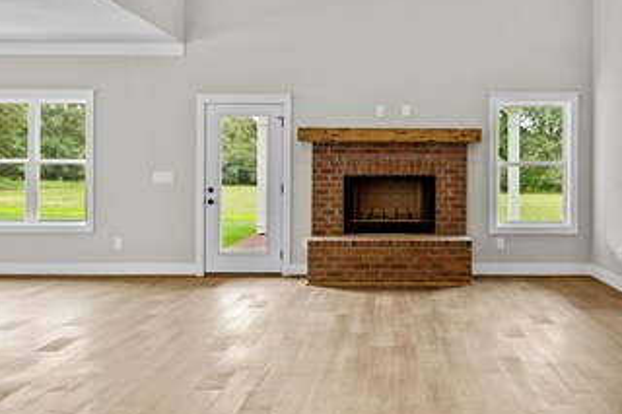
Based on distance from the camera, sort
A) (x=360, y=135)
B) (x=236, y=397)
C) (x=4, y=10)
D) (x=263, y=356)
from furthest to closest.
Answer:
(x=360, y=135), (x=4, y=10), (x=263, y=356), (x=236, y=397)

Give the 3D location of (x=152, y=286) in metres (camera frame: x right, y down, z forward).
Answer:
(-1.60, 0.81, 7.38)

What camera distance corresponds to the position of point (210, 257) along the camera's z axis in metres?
7.97

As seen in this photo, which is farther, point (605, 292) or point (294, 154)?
point (294, 154)

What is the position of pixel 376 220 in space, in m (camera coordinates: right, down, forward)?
(0.76, 0.15, 7.86)

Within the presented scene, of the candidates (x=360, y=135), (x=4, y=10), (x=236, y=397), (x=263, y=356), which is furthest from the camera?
(x=360, y=135)

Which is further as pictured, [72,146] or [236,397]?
[72,146]

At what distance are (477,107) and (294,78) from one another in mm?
2098

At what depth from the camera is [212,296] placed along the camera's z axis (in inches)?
268

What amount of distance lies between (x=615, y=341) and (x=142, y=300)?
4.16m

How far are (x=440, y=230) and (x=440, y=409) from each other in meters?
4.24

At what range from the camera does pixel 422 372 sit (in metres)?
4.17

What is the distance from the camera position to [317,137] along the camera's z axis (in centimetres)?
756

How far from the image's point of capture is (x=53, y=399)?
3.88m

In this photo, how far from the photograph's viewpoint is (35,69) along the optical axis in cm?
804

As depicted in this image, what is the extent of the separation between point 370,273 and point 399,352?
8.67ft

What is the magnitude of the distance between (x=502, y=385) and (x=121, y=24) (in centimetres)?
497

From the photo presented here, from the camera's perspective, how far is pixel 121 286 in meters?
7.39

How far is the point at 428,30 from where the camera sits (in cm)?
760

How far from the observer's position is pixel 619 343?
4731mm

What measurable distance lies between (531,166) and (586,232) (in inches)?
38.2

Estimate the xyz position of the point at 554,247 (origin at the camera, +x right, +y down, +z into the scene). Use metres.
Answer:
(2.78, 0.46, 7.60)

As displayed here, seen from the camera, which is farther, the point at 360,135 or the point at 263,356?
the point at 360,135
